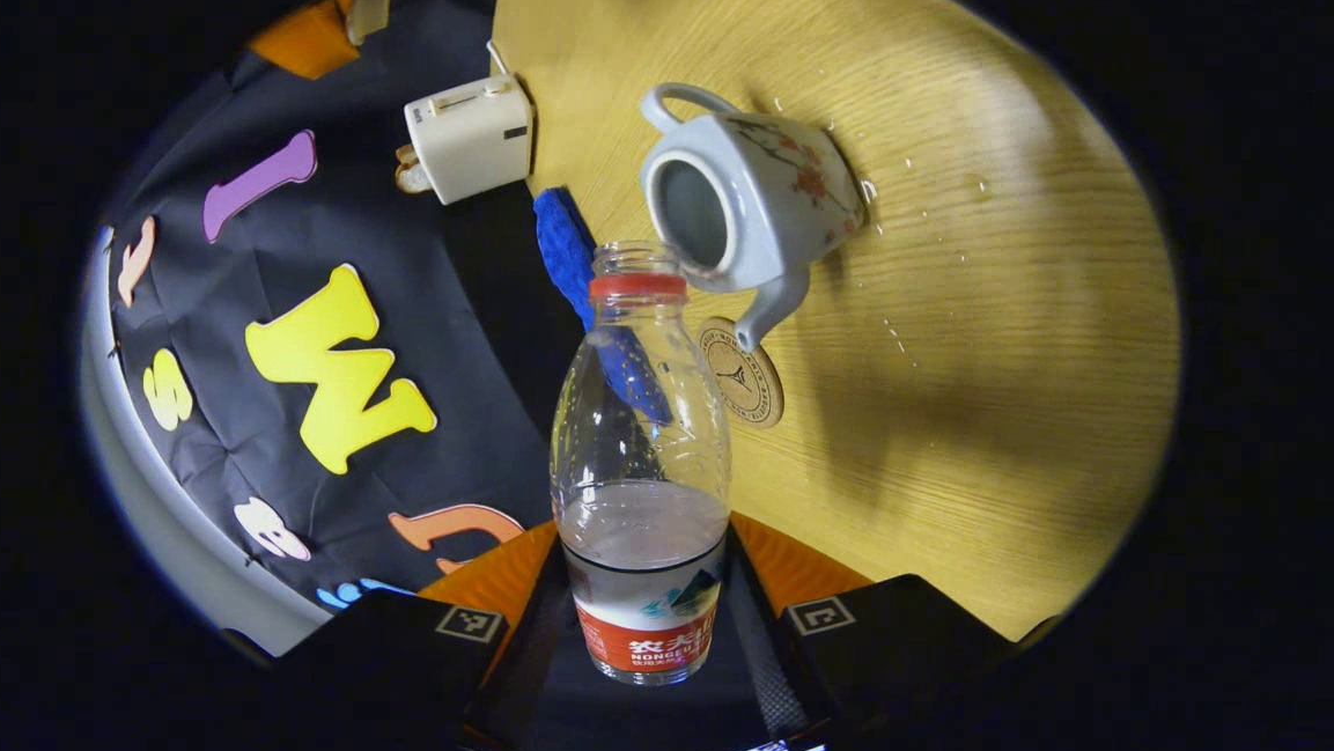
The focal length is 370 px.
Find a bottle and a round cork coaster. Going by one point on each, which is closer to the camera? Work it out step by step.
Bottle: at (641, 437), depth ≈ 9.3 cm
Round cork coaster: at (759, 391), depth ≈ 32.1 cm
Compare the depths: 9.3 < 32.1
Answer: bottle
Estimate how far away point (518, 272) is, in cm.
56.0
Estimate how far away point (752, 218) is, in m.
0.113
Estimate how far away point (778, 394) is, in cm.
29.7
